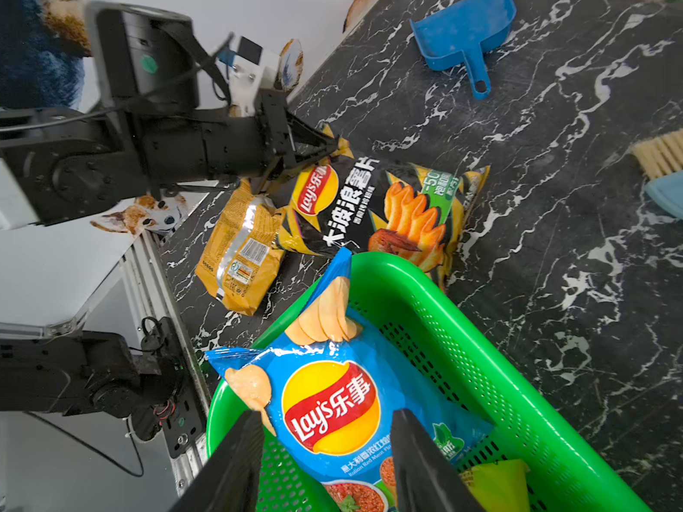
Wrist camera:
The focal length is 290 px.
Q1. Where in the image do you see a black-and-yellow bag, and how far from the camera (in inches)?
A1. (x=372, y=206), 12.9 in

Q2. What's the camera depth reading for the spot at pixel (x=20, y=451)?
A2. 21.6 in

Q3. Depth reading at the spot at pixel (x=312, y=339)?
A3. 8.6 in

